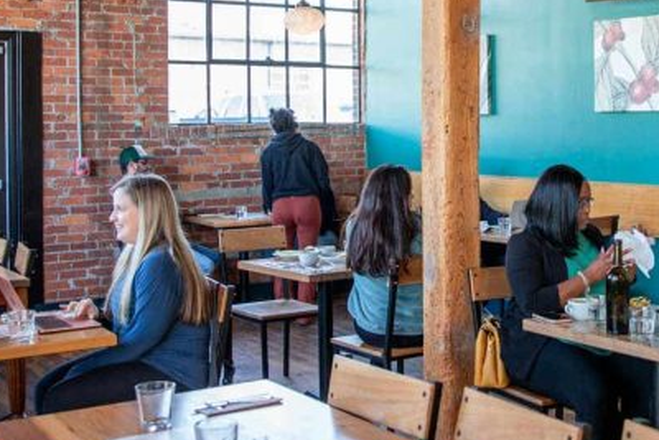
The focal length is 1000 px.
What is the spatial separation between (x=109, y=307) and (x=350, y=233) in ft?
3.96

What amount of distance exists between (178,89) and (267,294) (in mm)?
1967

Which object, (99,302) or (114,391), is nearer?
(114,391)

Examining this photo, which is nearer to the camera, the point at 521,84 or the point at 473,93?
the point at 473,93

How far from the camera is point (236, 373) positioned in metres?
6.26

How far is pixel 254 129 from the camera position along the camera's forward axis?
9.09 m

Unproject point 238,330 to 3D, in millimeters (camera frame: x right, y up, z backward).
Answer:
(-633, -784, -7507)

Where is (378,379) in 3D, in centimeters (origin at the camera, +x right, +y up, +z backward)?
(13, -42, -272)

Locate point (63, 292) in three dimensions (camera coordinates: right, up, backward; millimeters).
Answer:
(-2073, -556, -8484)

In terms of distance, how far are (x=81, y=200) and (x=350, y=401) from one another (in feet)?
19.8

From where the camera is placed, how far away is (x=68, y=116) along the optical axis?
8.37 meters

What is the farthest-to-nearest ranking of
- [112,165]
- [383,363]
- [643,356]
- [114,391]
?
[112,165]
[383,363]
[114,391]
[643,356]

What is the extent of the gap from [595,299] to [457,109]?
0.98 meters

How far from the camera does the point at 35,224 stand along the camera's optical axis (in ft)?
27.3

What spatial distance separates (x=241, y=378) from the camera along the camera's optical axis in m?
6.07

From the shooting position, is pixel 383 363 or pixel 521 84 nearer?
pixel 383 363

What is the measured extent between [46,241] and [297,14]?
2.66m

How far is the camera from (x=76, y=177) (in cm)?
841

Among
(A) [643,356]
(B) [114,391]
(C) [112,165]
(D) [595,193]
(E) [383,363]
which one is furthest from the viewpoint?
(C) [112,165]

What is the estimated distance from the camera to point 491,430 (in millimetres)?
2365

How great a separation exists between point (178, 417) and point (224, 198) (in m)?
6.39

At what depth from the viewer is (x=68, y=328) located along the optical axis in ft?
12.4

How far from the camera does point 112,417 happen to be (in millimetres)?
2726
